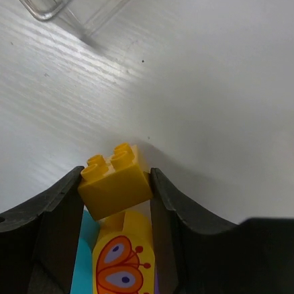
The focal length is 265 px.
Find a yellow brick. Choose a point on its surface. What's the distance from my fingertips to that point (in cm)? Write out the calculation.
Where the fingertips would meet: pixel (117, 173), depth ~ 14.9 cm
Yellow brick: pixel (112, 180), depth ~ 11.5 cm
Ahead = object depth - fingertip depth = 11.5 - 14.9 = -3.4 cm
Right of the fingertips ~ -0.1 cm
Down from the fingertips ~ -0.1 cm
Straight-line distance = sqrt(ahead**2 + right**2 + down**2) = sqrt((-3.4)**2 + (-0.1)**2 + (-0.1)**2) = 3.4 cm
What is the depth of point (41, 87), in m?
0.17
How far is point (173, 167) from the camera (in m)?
0.17
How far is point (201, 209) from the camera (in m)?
0.09
